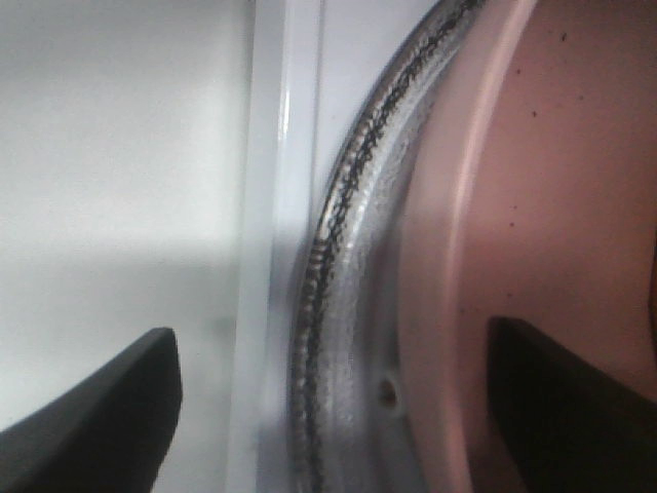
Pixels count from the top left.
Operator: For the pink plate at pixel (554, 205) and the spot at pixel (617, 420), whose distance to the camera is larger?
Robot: I think the pink plate at pixel (554, 205).
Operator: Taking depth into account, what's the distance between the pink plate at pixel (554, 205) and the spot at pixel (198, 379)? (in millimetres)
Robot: I get 113mm.
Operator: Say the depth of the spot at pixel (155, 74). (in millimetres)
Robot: I'd estimate 149mm.
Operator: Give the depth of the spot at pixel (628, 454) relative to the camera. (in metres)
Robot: The depth is 0.071m.
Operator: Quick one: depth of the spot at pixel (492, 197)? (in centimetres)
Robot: Somewhere near 12.2cm.
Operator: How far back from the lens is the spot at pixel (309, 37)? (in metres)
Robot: About 0.119m.
